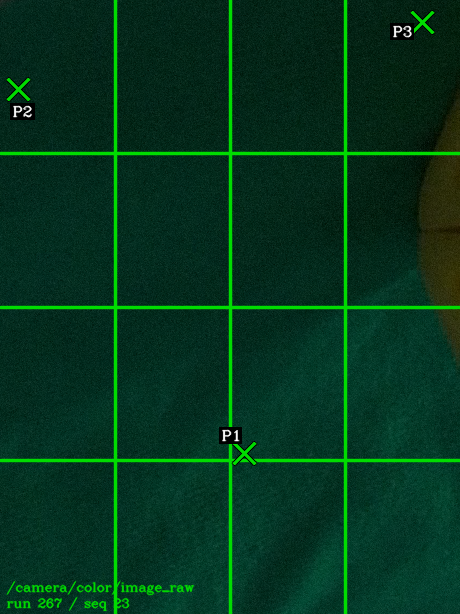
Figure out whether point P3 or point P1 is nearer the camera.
point P3

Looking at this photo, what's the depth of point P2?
about 72 mm

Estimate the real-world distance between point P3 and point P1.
about 53 mm

